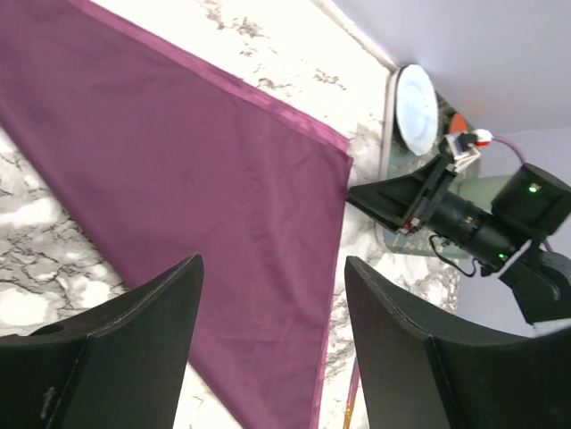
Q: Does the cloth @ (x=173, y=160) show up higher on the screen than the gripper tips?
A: Yes.
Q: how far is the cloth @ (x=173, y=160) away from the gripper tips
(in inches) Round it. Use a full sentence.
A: The separation between the fingertips and the cloth measures 8 inches.
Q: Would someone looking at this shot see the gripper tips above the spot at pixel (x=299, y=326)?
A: Yes.
